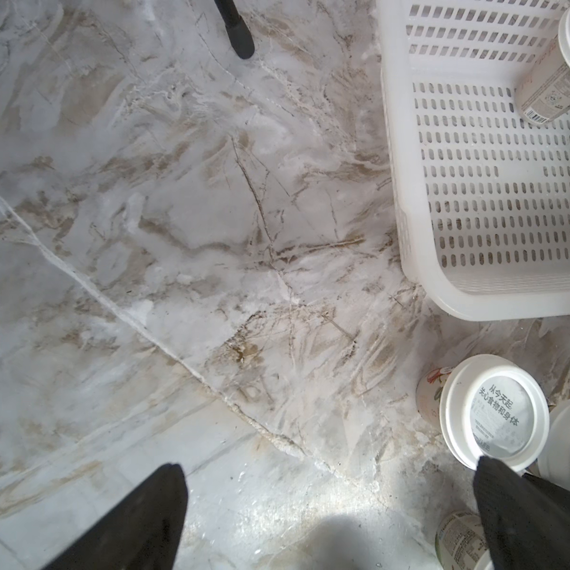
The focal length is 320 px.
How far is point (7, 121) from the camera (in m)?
0.23
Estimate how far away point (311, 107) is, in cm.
27.9
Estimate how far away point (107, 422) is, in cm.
22.5
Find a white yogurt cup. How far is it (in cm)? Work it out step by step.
Position in the image: (483, 400)
Endpoints: (447, 445), (532, 377)
Apparent span = sqrt((532 - 447)^2 + (445 - 377)^2) = 109 px
Actual span: about 6.8 cm
Distance = focal length * actual span / apparent span = 320 * 6.8 / 109 = 20.0 cm
